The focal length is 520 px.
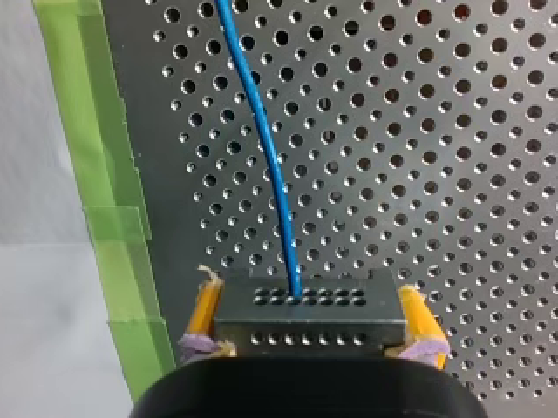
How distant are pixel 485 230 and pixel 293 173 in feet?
0.422

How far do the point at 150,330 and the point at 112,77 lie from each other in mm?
185

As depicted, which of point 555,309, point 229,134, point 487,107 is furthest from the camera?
point 555,309

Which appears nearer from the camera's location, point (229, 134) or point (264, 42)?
point (264, 42)

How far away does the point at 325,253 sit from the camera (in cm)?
35.3

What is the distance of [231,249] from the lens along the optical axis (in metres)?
0.361

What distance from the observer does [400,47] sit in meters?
0.297

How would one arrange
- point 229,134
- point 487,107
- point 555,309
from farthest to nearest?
point 555,309 > point 229,134 > point 487,107

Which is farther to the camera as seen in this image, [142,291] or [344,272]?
[142,291]

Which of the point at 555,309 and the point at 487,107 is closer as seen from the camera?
the point at 487,107

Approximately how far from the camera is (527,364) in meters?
0.368

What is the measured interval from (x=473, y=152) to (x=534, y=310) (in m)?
0.123

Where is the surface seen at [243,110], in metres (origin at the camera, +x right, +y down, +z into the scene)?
(-0.022, -0.060, 0.322)

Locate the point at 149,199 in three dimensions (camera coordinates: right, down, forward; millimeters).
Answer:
(-86, -6, 354)

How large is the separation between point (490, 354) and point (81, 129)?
1.042 feet

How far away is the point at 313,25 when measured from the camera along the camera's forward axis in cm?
29.8

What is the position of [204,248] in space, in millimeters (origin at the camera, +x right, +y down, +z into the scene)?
(-51, 27, 363)

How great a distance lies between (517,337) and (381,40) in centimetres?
22.3

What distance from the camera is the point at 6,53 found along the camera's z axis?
0.332 m

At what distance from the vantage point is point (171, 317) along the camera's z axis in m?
0.390

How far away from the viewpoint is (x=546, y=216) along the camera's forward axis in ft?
1.073

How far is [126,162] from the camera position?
346 millimetres

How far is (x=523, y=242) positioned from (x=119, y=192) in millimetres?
266
